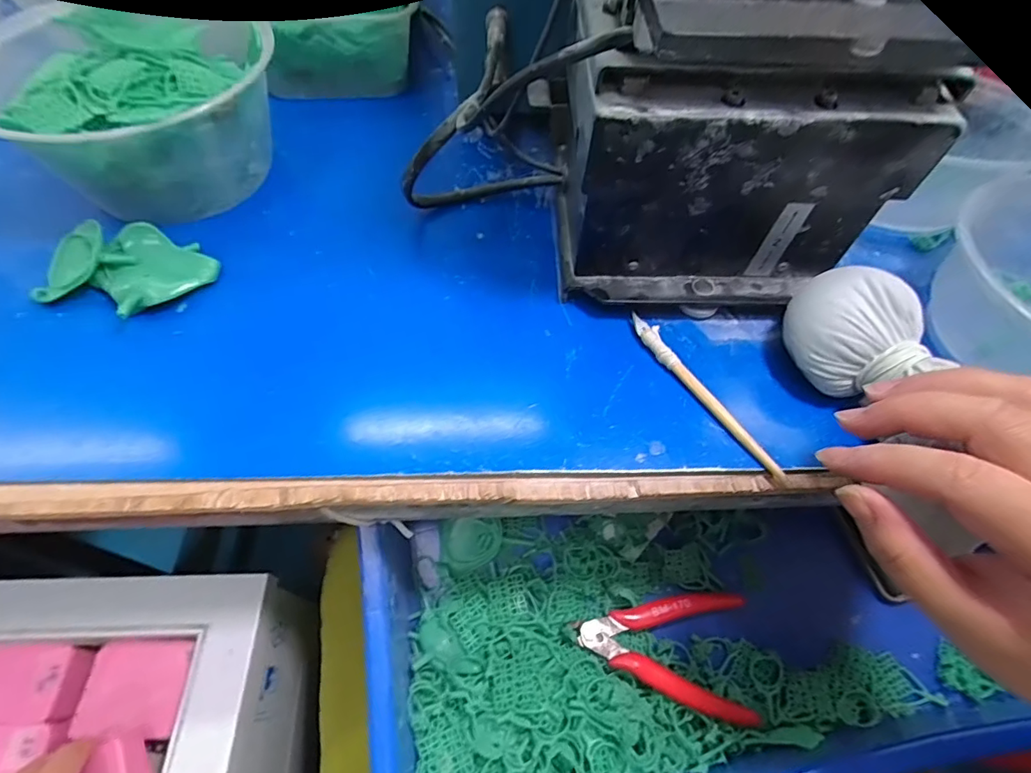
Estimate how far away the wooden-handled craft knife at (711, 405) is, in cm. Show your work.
Edges: (632, 314), (781, 483)
Actual span parallel to the image plane ≈ 11.8 cm
Apparent span = √((781 - 632)² + (483 - 314)²) = 225 px
Focal length ≈ 500 px
Distance from the camera = focal length × actual span / apparent span = 500 × 11.8 / 225 = 26.2 cm
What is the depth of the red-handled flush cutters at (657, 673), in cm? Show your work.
Edges: (580, 624), (761, 724)
Actual span parallel to the image plane ≈ 13.5 cm
Apparent span = √((761 - 580)² + (724 - 624)²) = 207 px
Distance from the camera = focal length × actual span / apparent span = 500 × 13.5 / 207 = 32.6 cm
